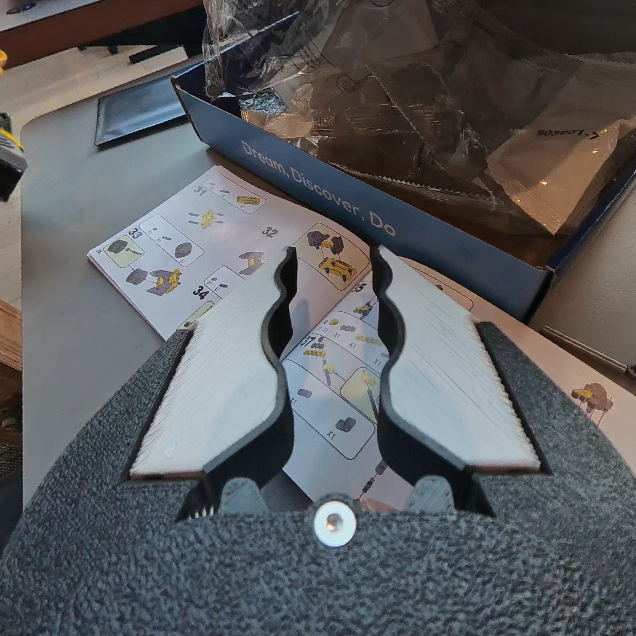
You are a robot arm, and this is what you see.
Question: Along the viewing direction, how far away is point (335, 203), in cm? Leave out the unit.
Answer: 23.8

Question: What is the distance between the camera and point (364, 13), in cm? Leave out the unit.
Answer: 21.8

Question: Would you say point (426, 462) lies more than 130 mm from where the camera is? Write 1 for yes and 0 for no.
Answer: 0

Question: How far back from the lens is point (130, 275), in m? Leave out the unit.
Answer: 0.268

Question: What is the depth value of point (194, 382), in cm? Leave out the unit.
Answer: 8.1

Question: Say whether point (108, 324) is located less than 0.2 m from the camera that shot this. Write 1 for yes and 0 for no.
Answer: 0

